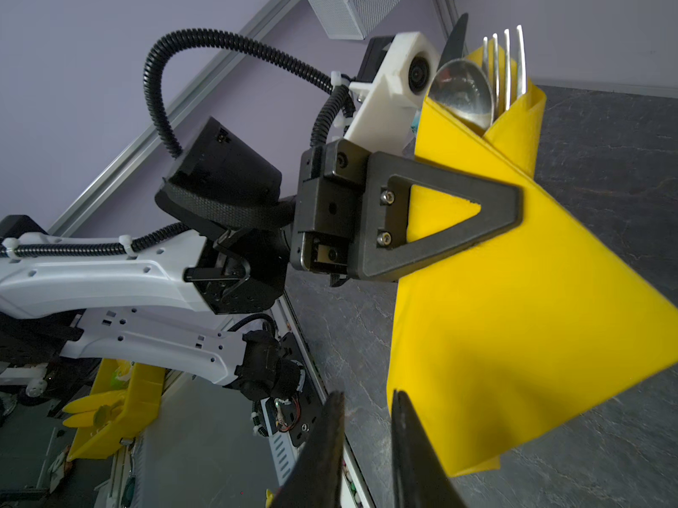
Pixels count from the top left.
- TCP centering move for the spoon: 4.8 cm right / 8.6 cm up.
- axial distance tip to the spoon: 9.0 cm.
